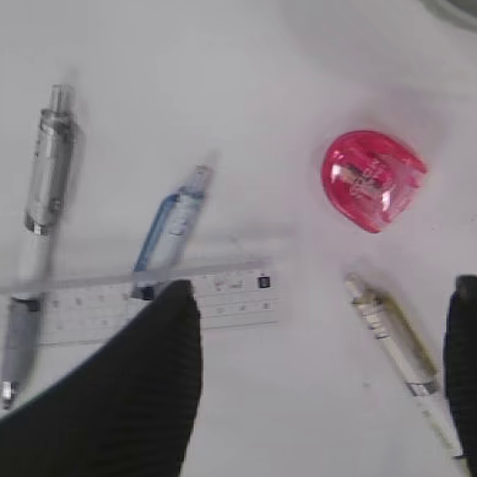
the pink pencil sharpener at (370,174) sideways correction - 2.3 centimeters right.
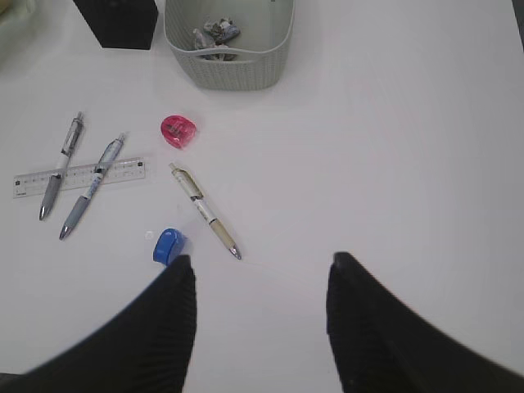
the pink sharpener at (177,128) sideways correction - 9.7 centimeters left.
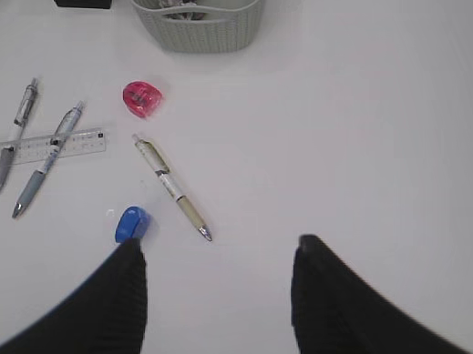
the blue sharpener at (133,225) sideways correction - 7.7 centimeters left.
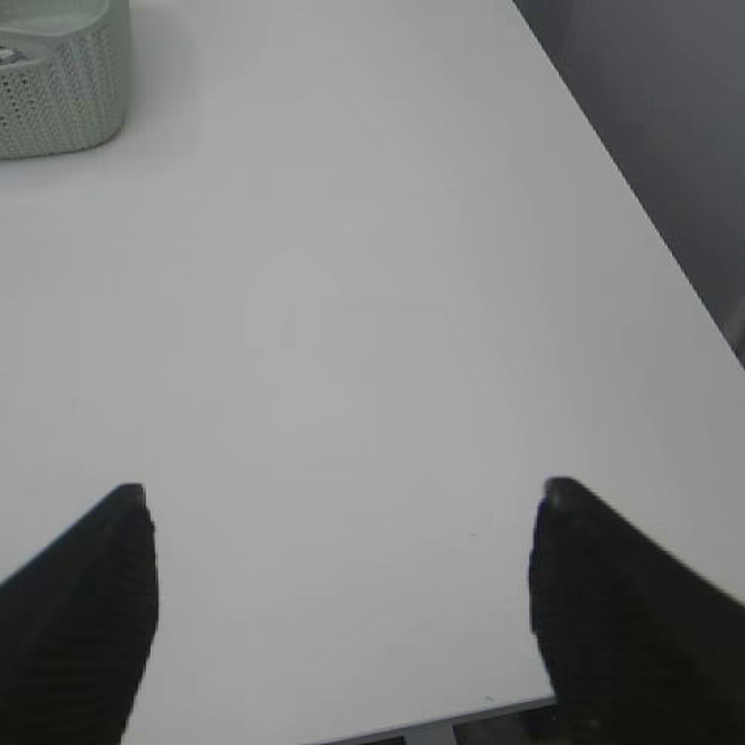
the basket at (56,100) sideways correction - 16.8 centimeters left.
